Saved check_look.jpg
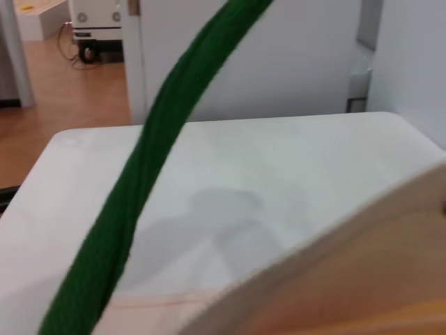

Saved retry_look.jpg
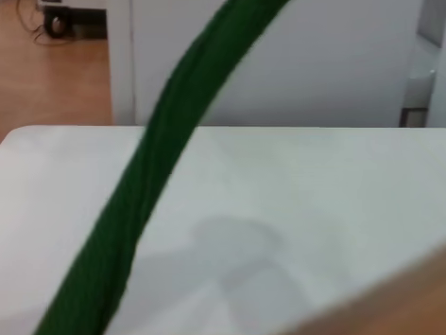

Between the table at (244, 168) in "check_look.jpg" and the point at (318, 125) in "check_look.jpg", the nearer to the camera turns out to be the table at (244, 168) in "check_look.jpg".
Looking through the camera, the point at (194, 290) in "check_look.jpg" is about 37.6 centimetres away.
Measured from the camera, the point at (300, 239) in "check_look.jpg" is 43.2 centimetres away.
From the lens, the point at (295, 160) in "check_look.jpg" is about 57.8 centimetres away.
